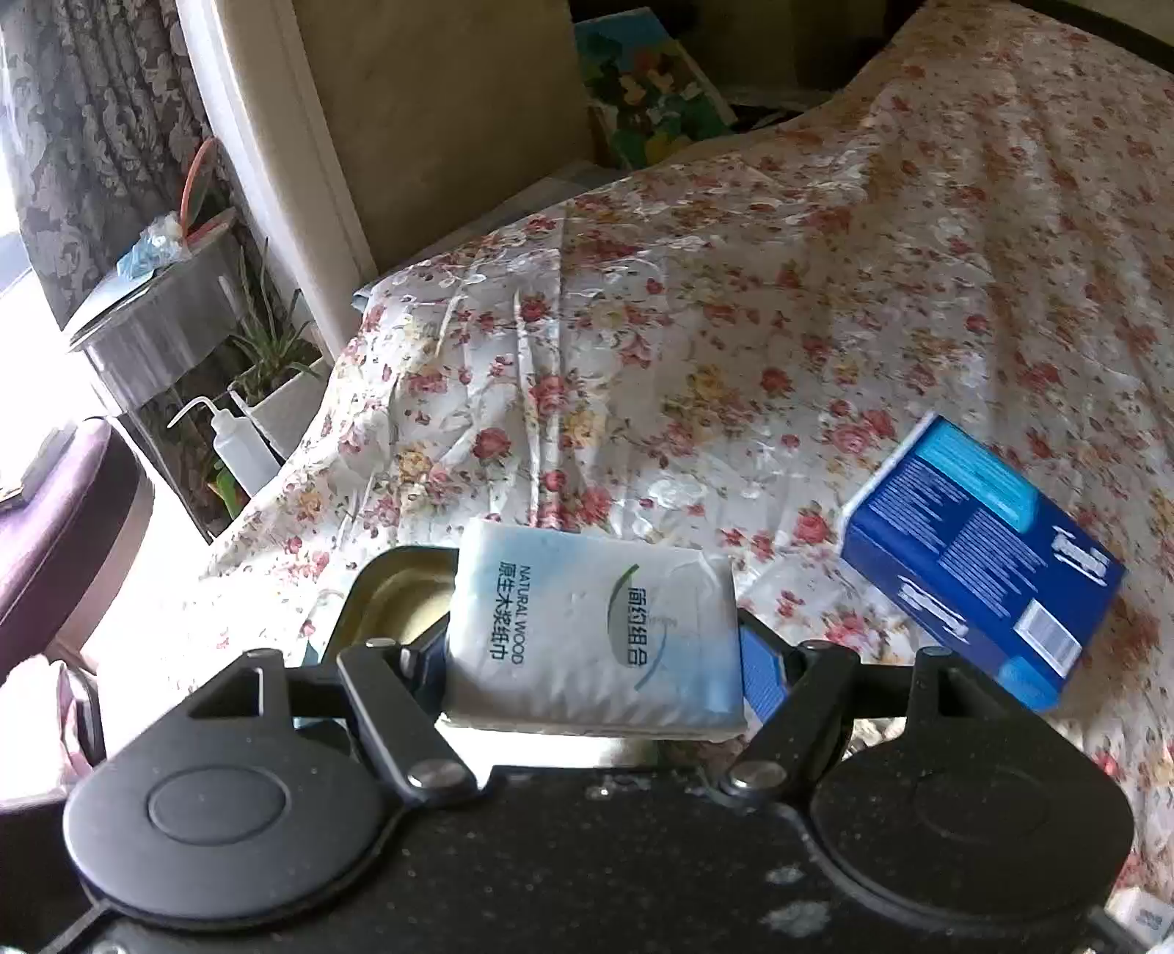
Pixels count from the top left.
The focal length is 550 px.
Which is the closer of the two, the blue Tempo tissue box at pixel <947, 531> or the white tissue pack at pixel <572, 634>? The white tissue pack.
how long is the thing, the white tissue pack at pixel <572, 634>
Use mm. Approx. 64 mm.
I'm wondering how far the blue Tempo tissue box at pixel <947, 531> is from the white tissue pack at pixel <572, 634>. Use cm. Approx. 22.1 cm.
